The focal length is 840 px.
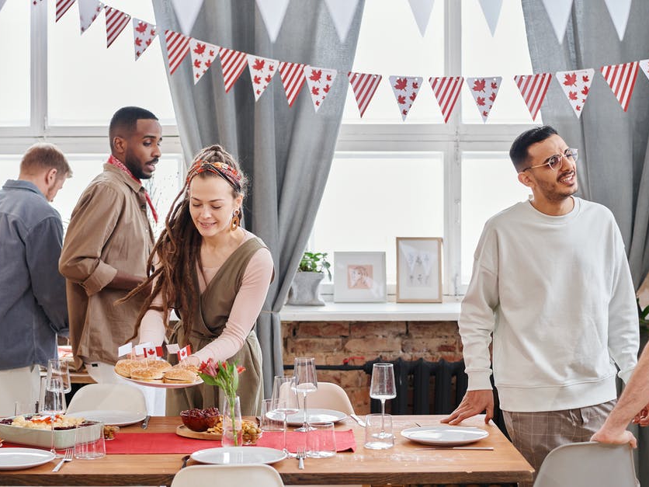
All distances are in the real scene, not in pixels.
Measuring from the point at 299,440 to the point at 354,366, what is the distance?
6.19ft

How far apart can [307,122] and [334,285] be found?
85cm

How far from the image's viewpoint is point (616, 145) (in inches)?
165

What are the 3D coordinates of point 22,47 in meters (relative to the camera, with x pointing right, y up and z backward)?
(-1.60, 1.04, -4.53)

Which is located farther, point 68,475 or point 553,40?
point 553,40

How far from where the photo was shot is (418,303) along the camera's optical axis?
433 centimetres

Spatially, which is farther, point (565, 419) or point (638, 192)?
point (638, 192)

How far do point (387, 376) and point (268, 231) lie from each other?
183 centimetres

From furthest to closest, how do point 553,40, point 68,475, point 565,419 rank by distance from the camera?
point 553,40, point 565,419, point 68,475

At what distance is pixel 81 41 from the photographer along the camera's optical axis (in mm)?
4485

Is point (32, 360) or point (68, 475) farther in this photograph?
point (32, 360)

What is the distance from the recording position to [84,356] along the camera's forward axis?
11.0 feet

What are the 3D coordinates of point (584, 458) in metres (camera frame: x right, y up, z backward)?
(0.67, -0.55, -2.15)

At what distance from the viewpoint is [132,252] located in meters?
3.45

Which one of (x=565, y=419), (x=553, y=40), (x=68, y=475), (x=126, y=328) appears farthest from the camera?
(x=553, y=40)

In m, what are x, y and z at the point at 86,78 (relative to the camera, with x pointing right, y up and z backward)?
(-1.26, 0.87, -4.50)

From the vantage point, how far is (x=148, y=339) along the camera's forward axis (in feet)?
9.24

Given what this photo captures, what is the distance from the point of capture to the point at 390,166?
14.8 ft

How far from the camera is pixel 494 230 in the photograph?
2.78m

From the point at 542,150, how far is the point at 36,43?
289 cm

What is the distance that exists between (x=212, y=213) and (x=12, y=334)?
118 centimetres

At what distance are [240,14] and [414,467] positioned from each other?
2758mm

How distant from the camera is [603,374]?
269 centimetres
